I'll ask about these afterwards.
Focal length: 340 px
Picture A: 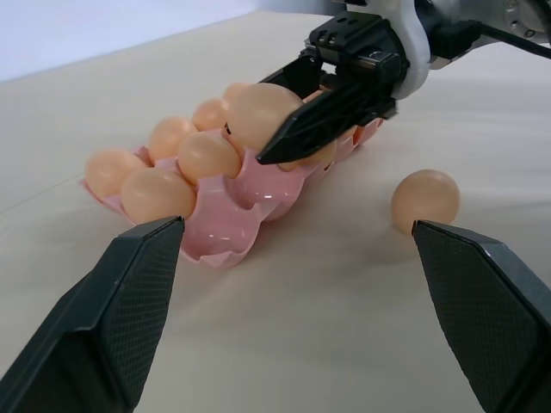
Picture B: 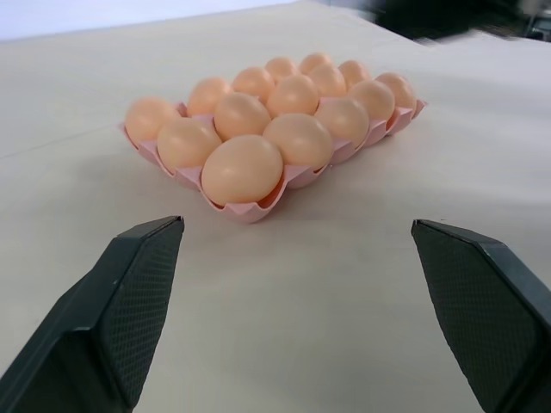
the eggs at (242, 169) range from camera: 17.3 cm
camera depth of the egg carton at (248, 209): 17.5 cm
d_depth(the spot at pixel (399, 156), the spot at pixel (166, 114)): 5.2 cm
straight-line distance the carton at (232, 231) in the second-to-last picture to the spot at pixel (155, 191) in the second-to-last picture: 4.6 cm
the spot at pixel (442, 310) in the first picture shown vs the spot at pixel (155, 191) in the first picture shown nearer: the spot at pixel (442, 310) in the first picture shown
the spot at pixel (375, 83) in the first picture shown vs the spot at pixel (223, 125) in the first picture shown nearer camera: the spot at pixel (375, 83) in the first picture shown
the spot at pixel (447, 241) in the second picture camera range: 8.4 cm
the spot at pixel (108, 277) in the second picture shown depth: 6.4 cm
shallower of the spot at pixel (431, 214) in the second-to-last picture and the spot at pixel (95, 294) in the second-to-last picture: the spot at pixel (95, 294) in the second-to-last picture
